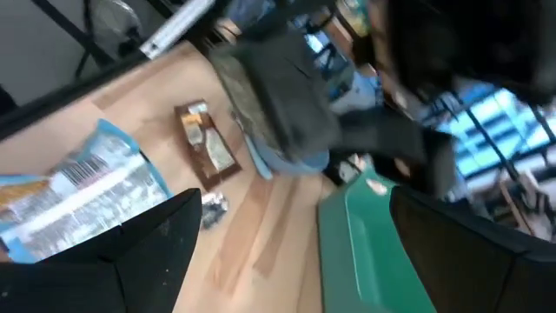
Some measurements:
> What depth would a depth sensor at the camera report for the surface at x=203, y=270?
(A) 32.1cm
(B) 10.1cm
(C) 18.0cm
A
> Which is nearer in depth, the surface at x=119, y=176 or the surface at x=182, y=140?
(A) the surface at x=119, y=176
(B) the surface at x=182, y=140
A
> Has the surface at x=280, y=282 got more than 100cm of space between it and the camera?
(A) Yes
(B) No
B
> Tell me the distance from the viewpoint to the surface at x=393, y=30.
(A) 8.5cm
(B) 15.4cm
B
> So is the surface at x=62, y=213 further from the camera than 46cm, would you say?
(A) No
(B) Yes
A
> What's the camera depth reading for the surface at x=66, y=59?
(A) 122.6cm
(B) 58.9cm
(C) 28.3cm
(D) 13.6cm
A
